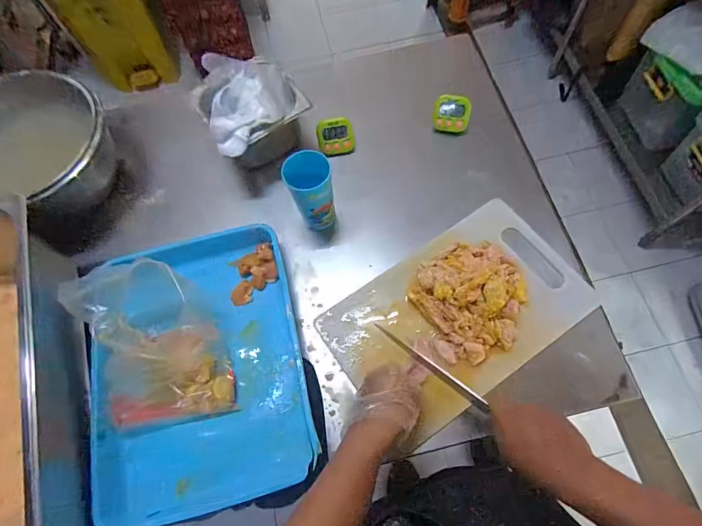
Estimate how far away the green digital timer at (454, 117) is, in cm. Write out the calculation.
Opposite edges: (452, 94), (452, 134)
True size ~ 7.4 cm
Size in pixels = 134 - 94 = 40 px
Focal length ~ 380 px
Distance = focal length * true size / size in pixels = 380 * 7.4 / 40 = 70.3 cm
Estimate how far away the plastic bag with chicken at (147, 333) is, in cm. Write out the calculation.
Opposite edges: (117, 263), (186, 419)
True size ~ 24.4 cm
Size in pixels = sqrt((186 - 117)**2 + (419 - 263)**2) = 171 px
Distance = focal length * true size / size in pixels = 380 * 24.4 / 171 = 54.2 cm
